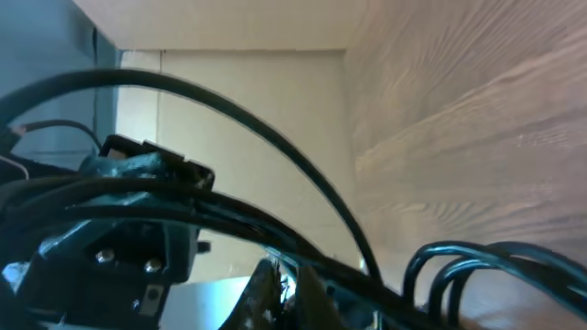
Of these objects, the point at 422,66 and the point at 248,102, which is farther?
the point at 248,102

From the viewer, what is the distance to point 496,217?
41.2 cm

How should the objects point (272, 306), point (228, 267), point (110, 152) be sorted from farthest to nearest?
point (228, 267) > point (110, 152) > point (272, 306)

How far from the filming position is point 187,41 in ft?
3.203

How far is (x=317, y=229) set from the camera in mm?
1024

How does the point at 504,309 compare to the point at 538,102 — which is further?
the point at 504,309

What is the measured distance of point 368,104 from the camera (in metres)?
0.866

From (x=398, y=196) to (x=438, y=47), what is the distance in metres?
0.338

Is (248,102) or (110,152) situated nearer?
(110,152)

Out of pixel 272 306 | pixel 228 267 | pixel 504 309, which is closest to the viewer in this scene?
pixel 272 306

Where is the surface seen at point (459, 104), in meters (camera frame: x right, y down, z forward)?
(0.260, -0.094, 0.476)

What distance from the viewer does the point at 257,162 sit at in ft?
3.439

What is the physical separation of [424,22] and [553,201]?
15.08 inches

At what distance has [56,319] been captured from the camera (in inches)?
5.29

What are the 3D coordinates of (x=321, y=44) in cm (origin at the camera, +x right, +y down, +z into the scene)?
(9.5, -40.6, 102.5)

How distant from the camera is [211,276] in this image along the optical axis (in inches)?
37.62

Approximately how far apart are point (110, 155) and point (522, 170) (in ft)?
1.401

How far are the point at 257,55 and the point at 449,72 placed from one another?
2.492 feet

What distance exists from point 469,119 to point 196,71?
91.8cm

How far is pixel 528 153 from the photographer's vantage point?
35.7 centimetres

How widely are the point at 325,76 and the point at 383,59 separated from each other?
0.387 m

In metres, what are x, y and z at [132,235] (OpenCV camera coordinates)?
(-0.074, 0.033, 0.140)

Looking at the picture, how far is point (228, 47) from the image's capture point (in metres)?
1.024
